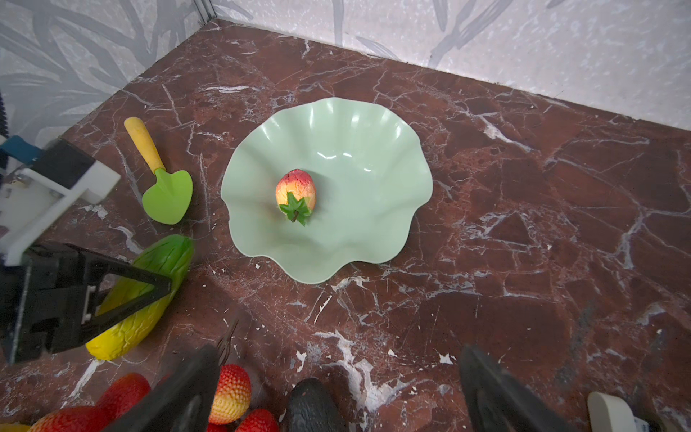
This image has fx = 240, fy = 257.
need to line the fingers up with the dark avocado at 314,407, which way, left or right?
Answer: left
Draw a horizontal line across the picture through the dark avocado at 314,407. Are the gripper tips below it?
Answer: no
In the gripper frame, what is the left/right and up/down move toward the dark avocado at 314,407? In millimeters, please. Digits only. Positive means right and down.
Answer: (-16, 122)
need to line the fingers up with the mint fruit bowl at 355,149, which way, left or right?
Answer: right
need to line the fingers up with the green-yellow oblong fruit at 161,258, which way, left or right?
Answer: left
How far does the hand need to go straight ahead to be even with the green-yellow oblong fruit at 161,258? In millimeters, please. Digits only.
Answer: 150
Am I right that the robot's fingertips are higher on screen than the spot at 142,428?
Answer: yes
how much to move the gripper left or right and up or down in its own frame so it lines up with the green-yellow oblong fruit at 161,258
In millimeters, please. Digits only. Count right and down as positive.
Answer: (-180, 63)
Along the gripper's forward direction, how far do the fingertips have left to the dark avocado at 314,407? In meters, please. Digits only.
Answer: 0.046
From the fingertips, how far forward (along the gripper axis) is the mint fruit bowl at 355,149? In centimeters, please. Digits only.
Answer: 27.2
